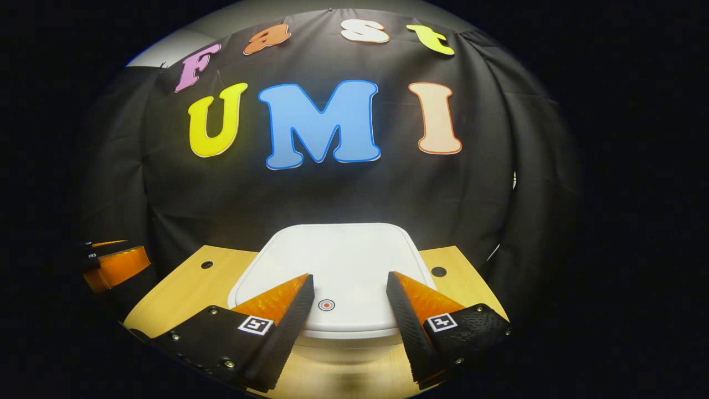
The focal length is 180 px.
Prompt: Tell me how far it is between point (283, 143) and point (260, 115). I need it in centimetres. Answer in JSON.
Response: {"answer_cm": 13.7}

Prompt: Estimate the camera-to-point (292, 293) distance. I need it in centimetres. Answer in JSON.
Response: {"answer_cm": 11.2}

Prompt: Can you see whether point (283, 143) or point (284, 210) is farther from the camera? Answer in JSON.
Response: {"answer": "point (284, 210)"}

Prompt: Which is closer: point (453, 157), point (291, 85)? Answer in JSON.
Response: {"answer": "point (291, 85)"}

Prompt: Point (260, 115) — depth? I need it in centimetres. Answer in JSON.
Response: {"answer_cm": 42.1}

